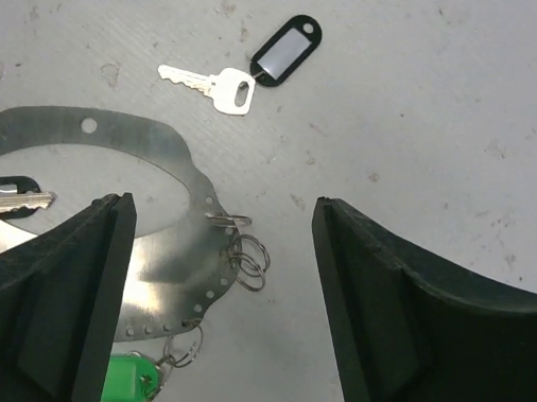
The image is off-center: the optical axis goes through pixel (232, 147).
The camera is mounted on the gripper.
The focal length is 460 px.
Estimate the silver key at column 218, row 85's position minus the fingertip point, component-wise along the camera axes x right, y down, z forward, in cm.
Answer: -0.5, -5.2, 10.2
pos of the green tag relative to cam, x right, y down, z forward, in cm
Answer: -4.8, 11.1, 22.5
